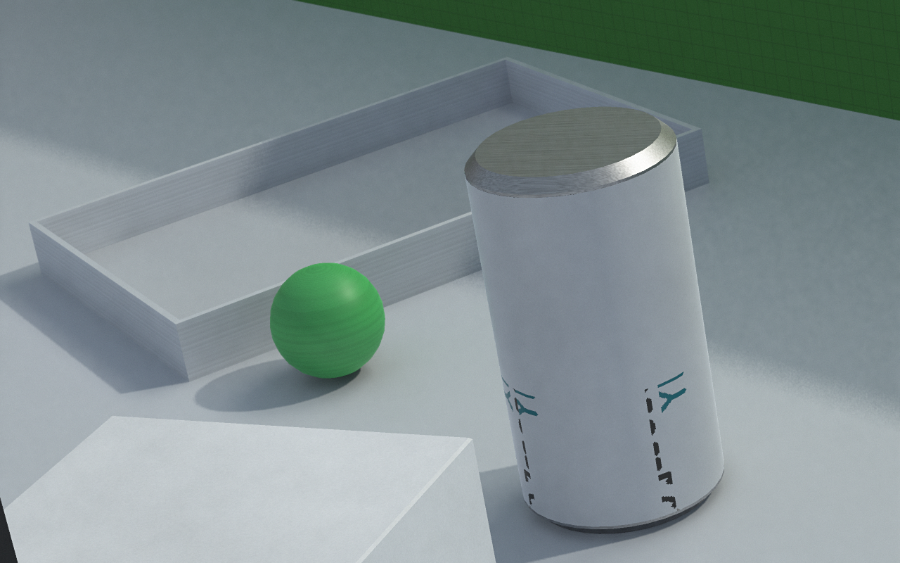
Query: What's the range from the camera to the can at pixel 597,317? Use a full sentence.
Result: Looking through the camera, the can at pixel 597,317 is about 77.2 centimeters away.
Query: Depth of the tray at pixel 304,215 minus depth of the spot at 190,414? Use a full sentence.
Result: Along the optical axis, the tray at pixel 304,215 is offset behind the spot at 190,414 by 16.1 centimeters.
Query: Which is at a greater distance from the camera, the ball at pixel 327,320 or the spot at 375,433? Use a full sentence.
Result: In terms of distance to the camera, between the ball at pixel 327,320 and the spot at 375,433 the larger belongs to the ball at pixel 327,320.
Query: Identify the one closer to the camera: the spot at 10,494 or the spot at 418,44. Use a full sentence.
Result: Comparing the spot at 10,494 and the spot at 418,44, the smaller distance from the camera belongs to the spot at 10,494.
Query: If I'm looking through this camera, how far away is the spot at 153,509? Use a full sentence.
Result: From the viewpoint of this photo, the spot at 153,509 is 71.0 centimeters away.
